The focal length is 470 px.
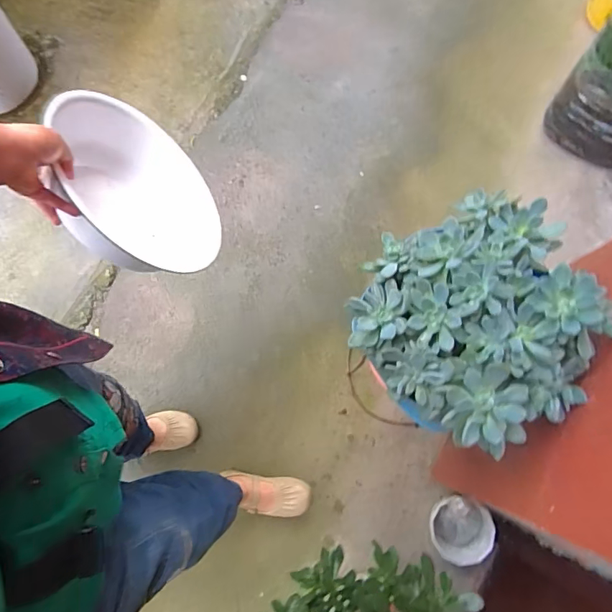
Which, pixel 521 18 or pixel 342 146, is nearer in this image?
pixel 342 146

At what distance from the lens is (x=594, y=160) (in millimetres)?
1343

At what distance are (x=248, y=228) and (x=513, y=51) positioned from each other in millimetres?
1022

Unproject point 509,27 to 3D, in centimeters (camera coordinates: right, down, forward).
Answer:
(65.5, -89.9, 154.8)

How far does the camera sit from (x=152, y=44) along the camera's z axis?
1.520m

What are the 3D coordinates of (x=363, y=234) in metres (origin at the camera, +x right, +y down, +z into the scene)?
(0.156, -0.198, 1.307)

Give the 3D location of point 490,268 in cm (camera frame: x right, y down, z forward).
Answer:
(24.7, -5.0, 63.5)

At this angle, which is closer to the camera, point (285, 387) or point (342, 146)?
point (285, 387)

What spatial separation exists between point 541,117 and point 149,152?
118.4cm

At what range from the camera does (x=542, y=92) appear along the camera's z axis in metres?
1.460

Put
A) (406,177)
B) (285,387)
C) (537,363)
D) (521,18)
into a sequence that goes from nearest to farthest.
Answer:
(537,363)
(285,387)
(406,177)
(521,18)

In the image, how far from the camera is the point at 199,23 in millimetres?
1585

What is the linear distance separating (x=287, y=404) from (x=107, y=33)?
1337 millimetres

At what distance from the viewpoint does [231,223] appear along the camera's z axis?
1338 millimetres

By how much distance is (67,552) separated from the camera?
0.319 m

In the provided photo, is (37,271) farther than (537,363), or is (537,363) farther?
(37,271)

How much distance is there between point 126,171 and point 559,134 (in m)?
1.190

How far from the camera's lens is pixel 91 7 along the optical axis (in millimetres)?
1559

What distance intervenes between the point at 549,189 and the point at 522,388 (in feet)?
2.921

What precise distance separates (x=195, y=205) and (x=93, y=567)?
0.601m

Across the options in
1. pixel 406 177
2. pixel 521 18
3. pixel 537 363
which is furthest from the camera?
pixel 521 18

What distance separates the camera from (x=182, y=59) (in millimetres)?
1505

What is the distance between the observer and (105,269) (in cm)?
131.9
